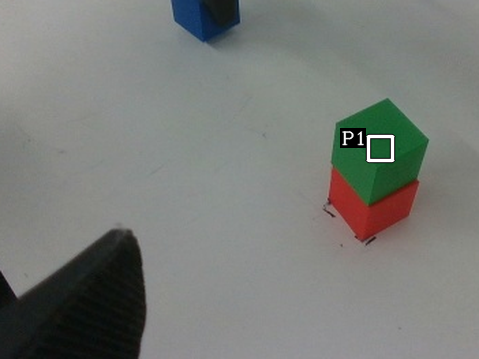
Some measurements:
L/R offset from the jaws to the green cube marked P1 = right 0.052 metres
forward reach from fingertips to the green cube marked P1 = 0.305 metres
